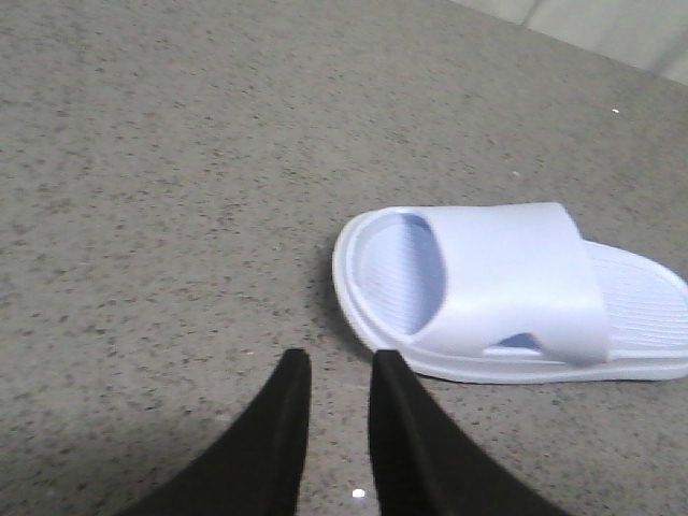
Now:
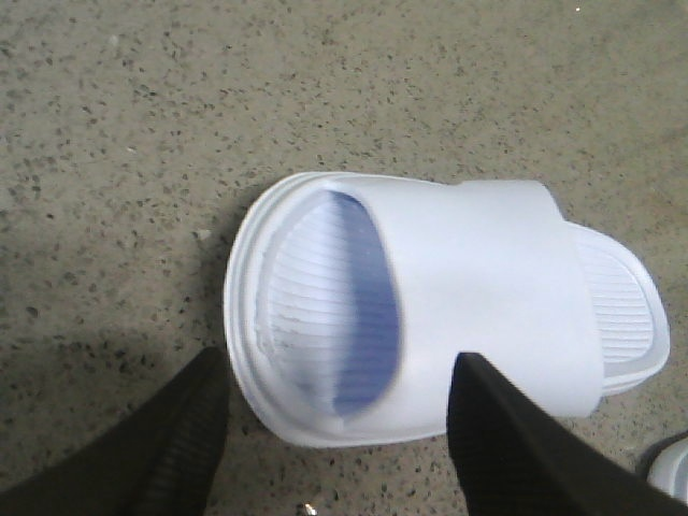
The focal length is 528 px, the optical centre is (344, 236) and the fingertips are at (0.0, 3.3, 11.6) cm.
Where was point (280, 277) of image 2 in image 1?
[368, 258]
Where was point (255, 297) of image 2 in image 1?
[352, 257]
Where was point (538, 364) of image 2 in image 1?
[546, 307]
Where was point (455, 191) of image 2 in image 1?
[489, 210]
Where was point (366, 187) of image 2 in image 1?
[425, 209]
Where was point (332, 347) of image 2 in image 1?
[405, 298]
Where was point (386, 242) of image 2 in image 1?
[437, 235]
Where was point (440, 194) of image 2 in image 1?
[478, 211]
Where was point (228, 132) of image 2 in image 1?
[336, 193]
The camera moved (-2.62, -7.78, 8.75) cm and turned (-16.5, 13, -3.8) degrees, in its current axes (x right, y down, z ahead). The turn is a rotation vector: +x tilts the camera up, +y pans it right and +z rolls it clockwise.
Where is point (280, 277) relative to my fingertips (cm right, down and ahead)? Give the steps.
Same point in image 1: (368, 258)
Lens distortion: small
Corrected for the turn = (368, 258) rotated by (16.5, -13, 3.8) degrees = (249, 99)
Disparity in y = 99 - 277 = -178 px
Pixels from centre = 99 - 236 = -137 px
Depth = (focal length × move down - pixels from centre × move ahead) / disparity = (528 × (-7.78) - (-137) × 8.75) / (-178) = (-4107.84 - (-1198.75)) / (-178) = -2909.09 / (-178) = 16.3 cm
Right of the camera = (x - centre x) × depth / focal length = (280 - 344) × 16.3 / 528 = -2.0 cm
Down from the camera = (y - centre y) × depth / focal length = (277 - 236) × 16.3 / 528 = 1.3 cm
From the fingertips = (right, down, depth) - fingertips = (-2.0, 1.3, 16.3) - (0.0, 3.3, 11.6) = (-2.0, -2.0, 4.7) cm
If I closed now, would that point be between the fingertips? no
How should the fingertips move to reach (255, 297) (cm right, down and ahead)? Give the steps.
Same point in image 1: (352, 257)
Lens distortion: small
Corrected for the turn = (352, 257) rotated by (16.5, -13, 3.8) degrees = (232, 97)
Disparity in y = 97 - 297 = -200 px
Pixels from centre = 97 - 236 = -139 px
Depth = (focal length × move down - pixels from centre × move ahead) / disparity = (528 × (-7.78) - (-139) × 8.75) / (-200) = (-4107.84 - (-1216.25)) / (-200) = -2891.59 / (-200) = 14.5 cm
Right of the camera = (x - centre x) × depth / focal length = (255 - 344) × 14.5 / 528 = -2.4 cm
Down from the camera = (y - centre y) × depth / focal length = (297 - 236) × 14.5 / 528 = 1.7 cm
From the fingertips = (right, down, depth) - fingertips = (-2.4, 1.7, 14.5) - (0.0, 3.3, 11.6) = (-2.4, -1.6, 2.9) cm
If I closed now, would that point be between the fingertips? no
